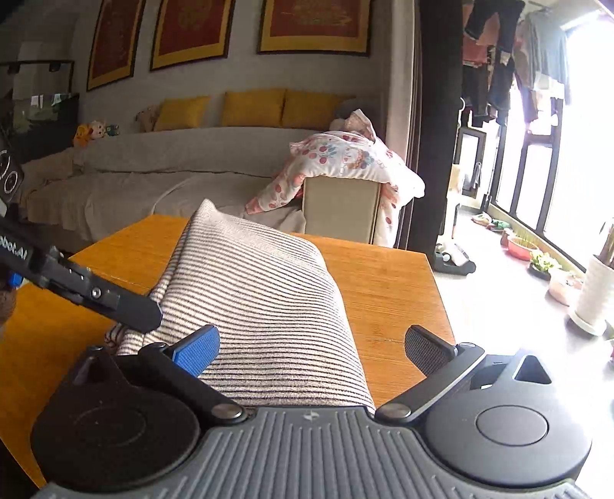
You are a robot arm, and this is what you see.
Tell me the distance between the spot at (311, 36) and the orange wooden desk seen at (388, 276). approx. 1.68 metres
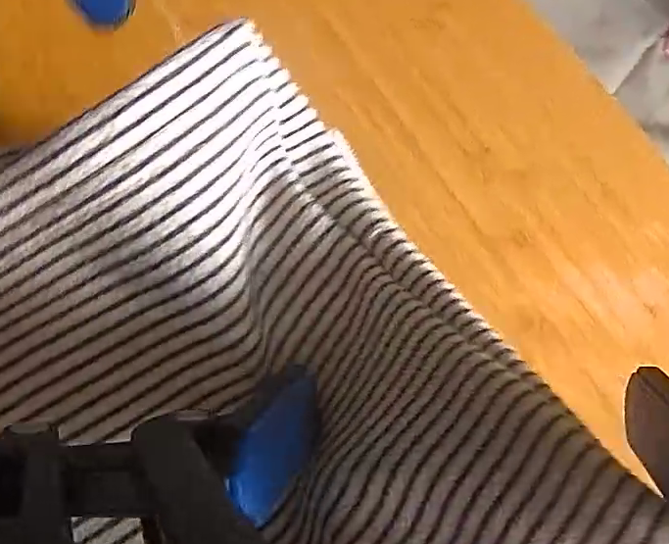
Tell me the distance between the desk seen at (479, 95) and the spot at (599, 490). approx. 0.32 metres
